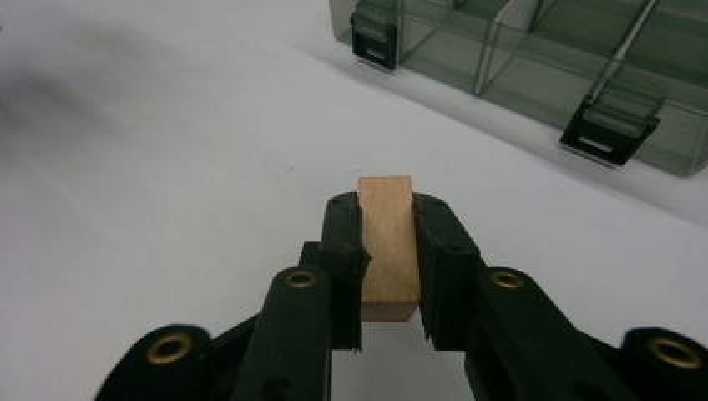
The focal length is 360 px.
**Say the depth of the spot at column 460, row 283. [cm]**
The estimated depth of the spot at column 460, row 283 from the camera is 7.1cm.

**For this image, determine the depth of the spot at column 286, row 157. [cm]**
Relative to the camera, the spot at column 286, row 157 sits at a depth of 17.3cm.

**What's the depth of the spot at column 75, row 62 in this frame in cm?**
From the lens, the spot at column 75, row 62 is about 22.8cm away.

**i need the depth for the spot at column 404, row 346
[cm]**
The camera is separated from the spot at column 404, row 346 by 12.2cm.

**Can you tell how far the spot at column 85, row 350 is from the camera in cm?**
From the look of it, the spot at column 85, row 350 is 12.8cm from the camera.

